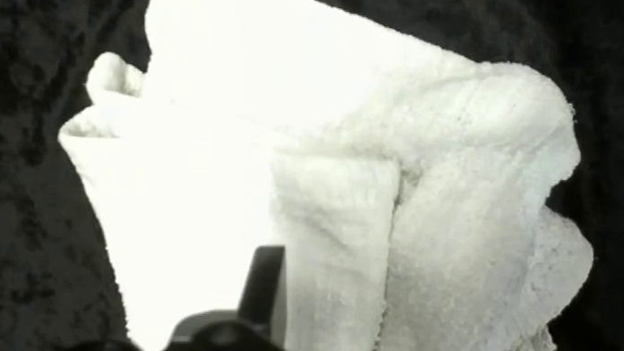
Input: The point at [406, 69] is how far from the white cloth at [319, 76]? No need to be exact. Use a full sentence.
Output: The distance separating the white cloth at [319, 76] and the point at [406, 69] is roughly 3cm.
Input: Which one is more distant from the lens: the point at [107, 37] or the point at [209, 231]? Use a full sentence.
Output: Of the point at [107, 37] and the point at [209, 231], the camera is farther from the point at [107, 37].
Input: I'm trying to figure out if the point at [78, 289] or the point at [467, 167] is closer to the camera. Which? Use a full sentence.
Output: Of the two, the point at [78, 289] and the point at [467, 167], the one nearest the camera is the point at [467, 167].
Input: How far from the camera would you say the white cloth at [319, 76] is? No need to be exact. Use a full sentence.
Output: The white cloth at [319, 76] lies at roughly 22cm from the camera.
